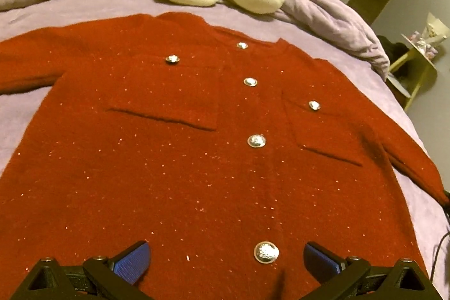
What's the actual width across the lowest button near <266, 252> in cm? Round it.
2
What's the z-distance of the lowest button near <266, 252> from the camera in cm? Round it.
17
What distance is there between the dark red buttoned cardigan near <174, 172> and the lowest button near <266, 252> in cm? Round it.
10
